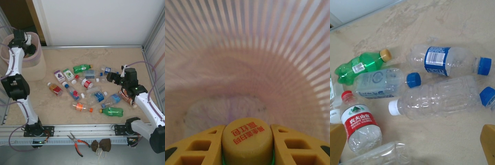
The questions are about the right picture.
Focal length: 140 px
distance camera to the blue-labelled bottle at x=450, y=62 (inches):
9.3
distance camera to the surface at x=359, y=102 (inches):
12.0
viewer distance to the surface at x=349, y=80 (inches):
14.3
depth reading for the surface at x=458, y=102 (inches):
8.0
